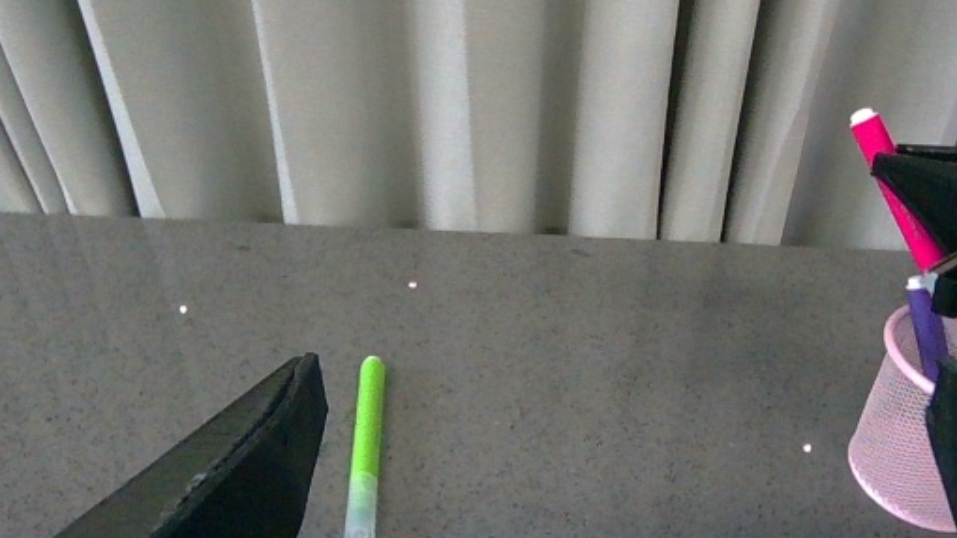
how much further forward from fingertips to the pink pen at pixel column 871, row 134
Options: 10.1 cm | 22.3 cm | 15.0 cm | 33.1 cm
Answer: 22.3 cm
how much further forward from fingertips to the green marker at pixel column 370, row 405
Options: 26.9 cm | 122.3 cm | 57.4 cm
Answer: 26.9 cm
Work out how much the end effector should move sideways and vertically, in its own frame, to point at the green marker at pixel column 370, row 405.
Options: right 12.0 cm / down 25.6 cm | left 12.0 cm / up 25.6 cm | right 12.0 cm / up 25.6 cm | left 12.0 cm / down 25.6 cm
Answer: left 12.0 cm / down 25.6 cm
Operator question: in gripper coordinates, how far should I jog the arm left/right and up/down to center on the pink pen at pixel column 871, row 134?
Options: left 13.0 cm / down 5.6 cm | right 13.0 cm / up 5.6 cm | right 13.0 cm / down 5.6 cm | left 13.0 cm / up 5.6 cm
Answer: right 13.0 cm / down 5.6 cm
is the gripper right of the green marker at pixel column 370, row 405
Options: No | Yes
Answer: Yes
